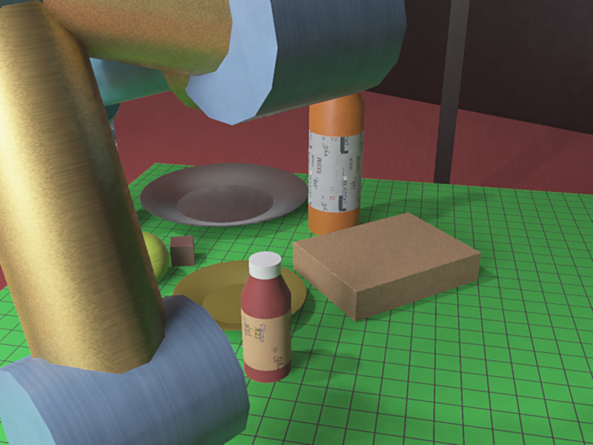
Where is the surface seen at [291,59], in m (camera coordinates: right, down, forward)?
(-0.002, -0.084, 0.327)

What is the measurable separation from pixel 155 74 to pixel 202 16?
3.30 inches

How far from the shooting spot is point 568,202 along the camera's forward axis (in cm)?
103.1

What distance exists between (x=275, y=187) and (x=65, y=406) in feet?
2.549

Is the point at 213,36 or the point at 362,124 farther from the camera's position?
the point at 362,124

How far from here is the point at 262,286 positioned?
586 millimetres

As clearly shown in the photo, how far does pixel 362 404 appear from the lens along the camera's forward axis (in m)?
0.595

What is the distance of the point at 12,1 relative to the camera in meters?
0.297

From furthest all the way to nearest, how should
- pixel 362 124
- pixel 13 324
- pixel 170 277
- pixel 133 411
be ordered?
1. pixel 362 124
2. pixel 170 277
3. pixel 13 324
4. pixel 133 411

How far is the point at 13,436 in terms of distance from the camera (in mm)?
354

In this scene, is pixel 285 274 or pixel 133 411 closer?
pixel 133 411

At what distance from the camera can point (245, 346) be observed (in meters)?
0.618

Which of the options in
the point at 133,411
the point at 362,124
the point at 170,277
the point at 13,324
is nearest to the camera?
the point at 133,411

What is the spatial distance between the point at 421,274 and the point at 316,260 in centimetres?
12.6

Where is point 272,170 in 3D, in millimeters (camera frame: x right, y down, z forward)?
(-42, -89, 1102)

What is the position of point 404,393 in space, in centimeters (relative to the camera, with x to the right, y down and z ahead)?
(10.3, 16.3, 60.9)

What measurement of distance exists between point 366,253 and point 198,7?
0.500 metres

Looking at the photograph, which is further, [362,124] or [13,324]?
[362,124]

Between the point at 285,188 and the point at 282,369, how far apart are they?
1.557ft

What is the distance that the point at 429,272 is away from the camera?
751 millimetres

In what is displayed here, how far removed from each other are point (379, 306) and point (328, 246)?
0.367ft

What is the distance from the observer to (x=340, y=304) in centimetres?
73.9

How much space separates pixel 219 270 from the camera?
2.616 ft
